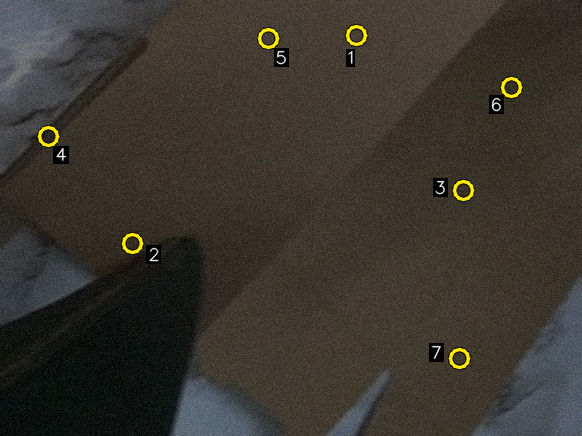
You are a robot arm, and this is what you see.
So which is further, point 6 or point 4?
Point 6.

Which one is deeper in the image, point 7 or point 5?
Point 7.

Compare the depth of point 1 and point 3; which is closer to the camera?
Point 1.

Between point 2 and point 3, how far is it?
192 millimeters.

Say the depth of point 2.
165 millimeters.

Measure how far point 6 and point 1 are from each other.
186 millimeters.

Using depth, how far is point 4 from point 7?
211 millimeters.

